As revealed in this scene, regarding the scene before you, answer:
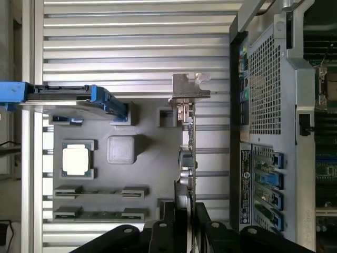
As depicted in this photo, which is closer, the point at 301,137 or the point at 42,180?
the point at 301,137

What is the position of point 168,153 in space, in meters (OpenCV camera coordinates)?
(0.001, 0.042, 0.352)

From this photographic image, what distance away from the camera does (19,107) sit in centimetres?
22.2

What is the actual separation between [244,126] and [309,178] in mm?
142

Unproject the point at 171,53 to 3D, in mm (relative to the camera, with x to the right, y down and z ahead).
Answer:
(6, -132, 361)

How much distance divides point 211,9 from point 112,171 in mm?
328

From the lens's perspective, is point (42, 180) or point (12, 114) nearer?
point (42, 180)

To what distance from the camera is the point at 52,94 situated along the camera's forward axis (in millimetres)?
204

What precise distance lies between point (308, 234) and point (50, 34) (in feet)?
1.512

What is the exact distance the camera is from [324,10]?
285 millimetres

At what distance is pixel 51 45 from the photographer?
365mm

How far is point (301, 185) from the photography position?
18.1 centimetres

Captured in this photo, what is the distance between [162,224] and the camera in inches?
3.79

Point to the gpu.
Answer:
[188,158]

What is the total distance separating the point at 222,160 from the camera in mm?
355

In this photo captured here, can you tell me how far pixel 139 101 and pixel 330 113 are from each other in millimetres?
311

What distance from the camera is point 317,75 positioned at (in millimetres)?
331

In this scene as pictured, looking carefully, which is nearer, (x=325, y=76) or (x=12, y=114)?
(x=325, y=76)
